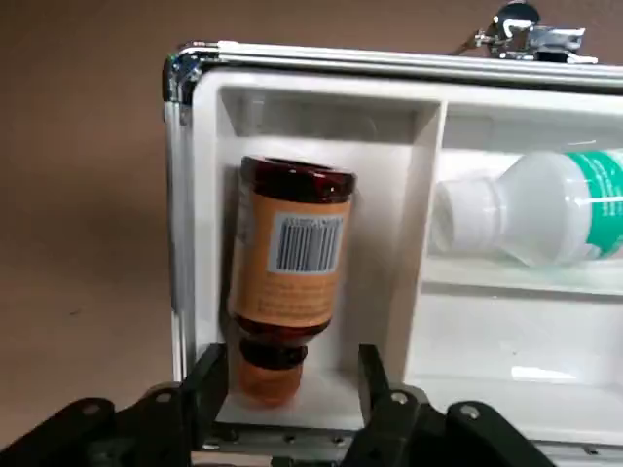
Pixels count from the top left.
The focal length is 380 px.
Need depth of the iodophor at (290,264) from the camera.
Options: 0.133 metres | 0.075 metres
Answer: 0.133 metres
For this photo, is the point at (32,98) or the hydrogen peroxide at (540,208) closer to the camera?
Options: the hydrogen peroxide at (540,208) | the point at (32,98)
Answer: the hydrogen peroxide at (540,208)
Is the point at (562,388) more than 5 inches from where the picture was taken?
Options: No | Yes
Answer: Yes
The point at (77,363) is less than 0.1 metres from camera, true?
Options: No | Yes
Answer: No
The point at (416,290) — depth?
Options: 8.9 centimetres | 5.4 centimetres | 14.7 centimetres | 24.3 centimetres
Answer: 14.7 centimetres
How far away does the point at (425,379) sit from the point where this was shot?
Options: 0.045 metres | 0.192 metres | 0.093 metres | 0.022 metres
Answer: 0.192 metres
